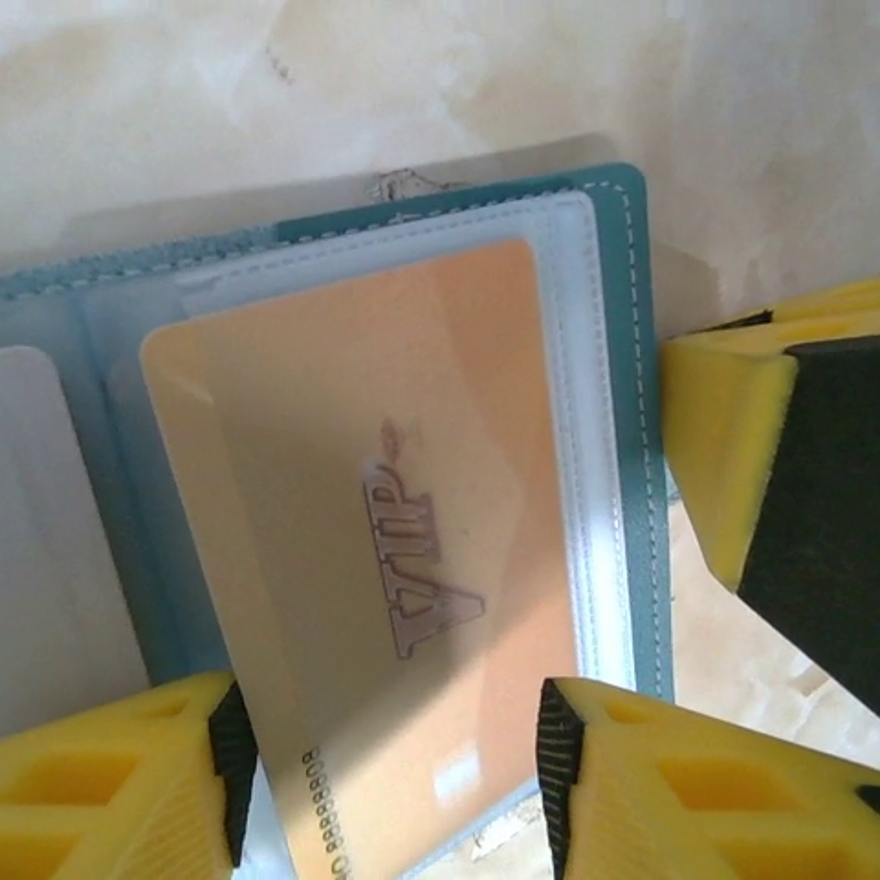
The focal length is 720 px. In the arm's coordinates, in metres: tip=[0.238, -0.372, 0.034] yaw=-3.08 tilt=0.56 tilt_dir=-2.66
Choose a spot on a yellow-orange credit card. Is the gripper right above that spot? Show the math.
Yellow-orange credit card: pixel (371, 461)
Going straight down, the gripper lands at: (382, 691)
Gap right in the picture ~ -0.001 m
Gap up in the picture ~ 0.032 m
Picture right, in the arm's axes = (cos(yaw), sin(yaw)) = (cos(-3.08), sin(-3.08)) = (-0.998, -0.062)
Picture up, in the arm's axes = (-sin(yaw), cos(yaw)) = (0.062, -0.998)
Move = gap right * picture right + gap up * picture up = -0.001 * (-0.998, -0.062) + 0.032 * (0.062, -0.998) = (0.003, -0.032) m
Target = tip + move = (0.238, -0.372) + (0.003, -0.032) = (0.241, -0.404) m
Length of the move = sqrt(0.003**2 + (-0.032)**2) = 0.032 m
Lined up (within 0.02 m)? 0.032 >= 0.02, so no
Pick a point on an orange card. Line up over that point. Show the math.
Orange card: pixel (371, 532)
Going straight down, the gripper lands at: (382, 691)
Gap right in the picture ~ -0.002 m
Gap up in the picture ~ 0.023 m
Picture right, in the arm's axes = (cos(yaw), sin(yaw)) = (cos(-3.08), sin(-3.08)) = (-0.998, -0.062)
Picture up, in the arm's axes = (-sin(yaw), cos(yaw)) = (0.062, -0.998)
Move = gap right * picture right + gap up * picture up = -0.002 * (-0.998, -0.062) + 0.023 * (0.062, -0.998) = (0.003, -0.023) m
Target = tip + move = (0.238, -0.372) + (0.003, -0.023) = (0.241, -0.395) m
Length of the move = sqrt(0.003**2 + (-0.023)**2) = 0.023 m
Lined up to begin with (within 0.02 m)? 0.023 >= 0.02, so no
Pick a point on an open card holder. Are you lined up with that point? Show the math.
Open card holder: pixel (635, 367)
Going straight down, the gripper lands at: (382, 691)
Gap right in the picture ~ 0.048 m
Gap up in the picture ~ 0.041 m
Picture right, in the arm's axes = (cos(yaw), sin(yaw)) = (cos(-3.08), sin(-3.08)) = (-0.998, -0.062)
Picture up, in the arm's axes = (-sin(yaw), cos(yaw)) = (0.062, -0.998)
Move = gap right * picture right + gap up * picture up = 0.048 * (-0.998, -0.062) + 0.041 * (0.062, -0.998) = (-0.045, -0.044) m
Target = tip + move = (0.238, -0.372) + (-0.045, -0.044) = (0.193, -0.416) m
Length of the move = sqrt((-0.045)**2 + (-0.044)**2) = 0.063 m
Lined up (within 0.02 m)? 0.063 >= 0.02, so no
